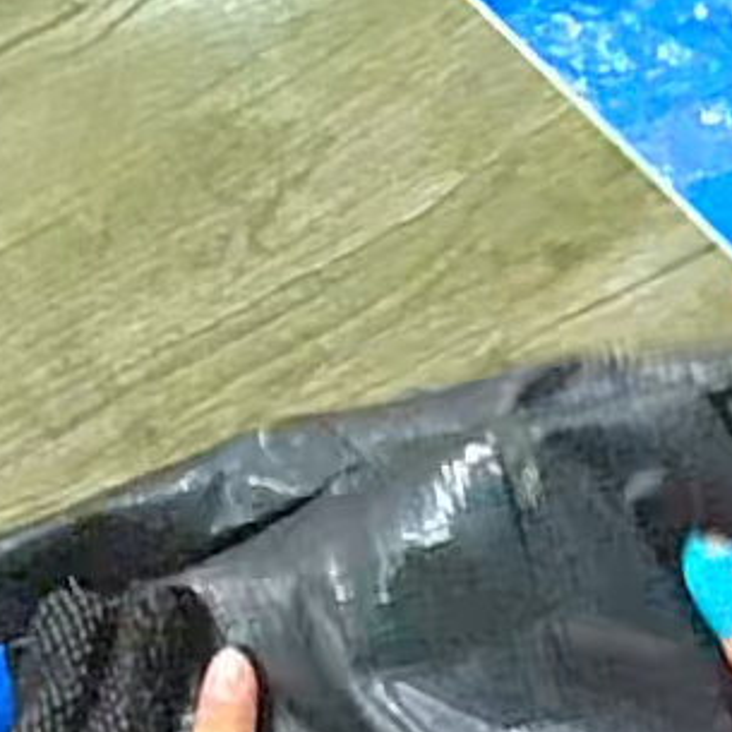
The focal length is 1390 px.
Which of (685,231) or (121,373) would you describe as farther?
(685,231)

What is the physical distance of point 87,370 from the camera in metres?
0.444

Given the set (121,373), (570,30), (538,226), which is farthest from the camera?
(570,30)

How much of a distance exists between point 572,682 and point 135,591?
12.0 cm

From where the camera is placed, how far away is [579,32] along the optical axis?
101.9cm

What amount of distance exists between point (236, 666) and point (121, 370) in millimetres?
110

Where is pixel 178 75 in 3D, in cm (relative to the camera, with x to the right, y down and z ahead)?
(-6.9, -10.8, 50.6)

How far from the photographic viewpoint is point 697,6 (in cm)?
104.5

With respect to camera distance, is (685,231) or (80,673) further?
(685,231)

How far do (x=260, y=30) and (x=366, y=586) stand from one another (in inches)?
9.44

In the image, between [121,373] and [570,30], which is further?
[570,30]

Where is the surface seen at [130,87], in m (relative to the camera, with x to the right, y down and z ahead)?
(-0.086, -0.102, 0.498)

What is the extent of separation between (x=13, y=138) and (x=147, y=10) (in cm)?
8.1

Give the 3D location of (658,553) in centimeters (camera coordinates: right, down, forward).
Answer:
(7.4, 4.7, 37.1)

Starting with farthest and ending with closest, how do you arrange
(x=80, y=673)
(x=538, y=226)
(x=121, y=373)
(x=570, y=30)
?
(x=570, y=30)
(x=538, y=226)
(x=121, y=373)
(x=80, y=673)

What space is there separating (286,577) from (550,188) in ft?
0.623

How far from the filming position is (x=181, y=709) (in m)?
0.378

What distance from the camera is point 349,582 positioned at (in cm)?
38.3

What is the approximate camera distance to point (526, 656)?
0.363 meters

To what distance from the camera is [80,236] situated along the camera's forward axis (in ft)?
1.521

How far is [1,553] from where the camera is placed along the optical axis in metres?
0.387

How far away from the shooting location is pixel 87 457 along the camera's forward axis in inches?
16.98
